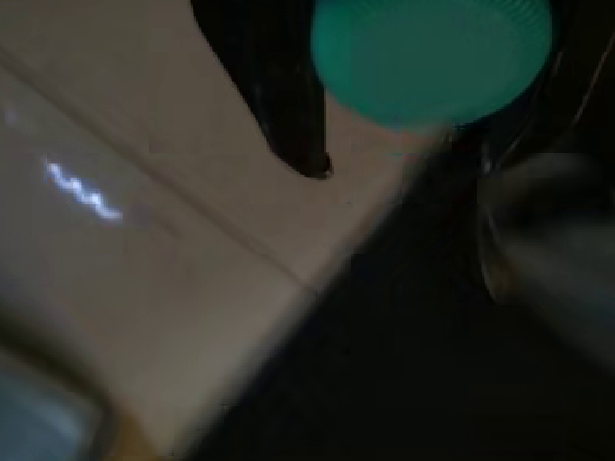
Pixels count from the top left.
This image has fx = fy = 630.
nearer the camera, pixel (231, 0) or pixel (90, 123):
pixel (231, 0)
larger camera distance pixel (408, 48) or pixel (231, 221):
pixel (231, 221)
sensor-to-pixel (83, 187) distance (millimetres):
757
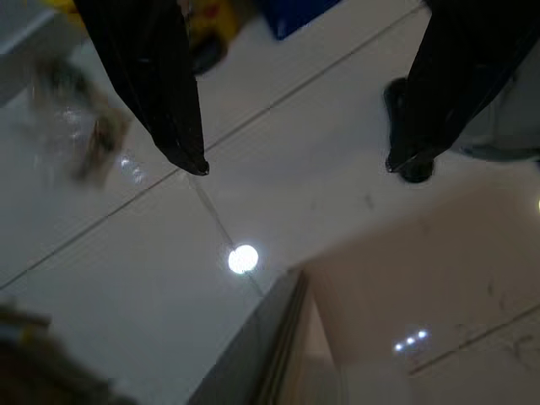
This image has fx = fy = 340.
sensor-to-pixel (278, 159) distance (millimetres):
646
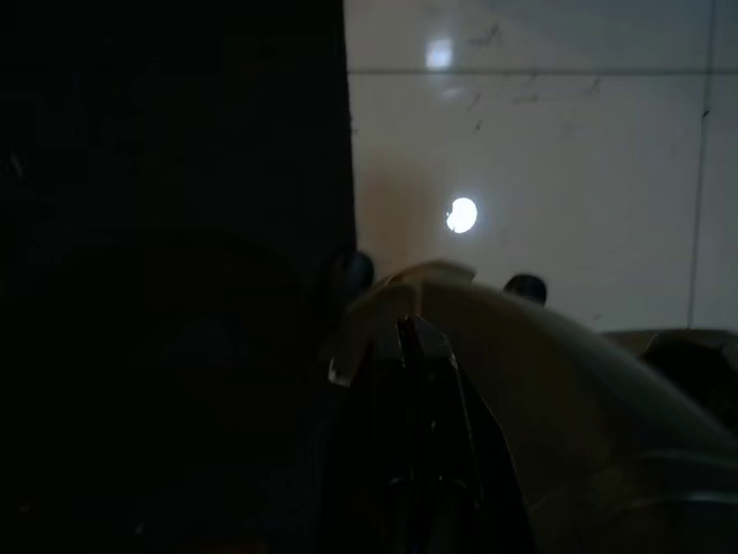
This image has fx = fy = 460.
sensor-to-pixel (529, 237) distance (millimetres):
648
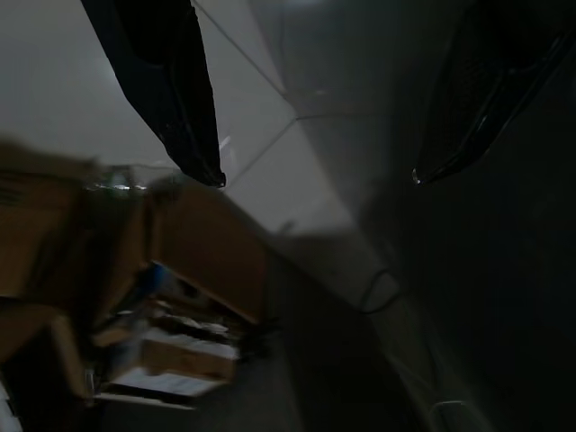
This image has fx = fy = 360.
sensor-to-pixel (115, 358) distance (millimetres):
783
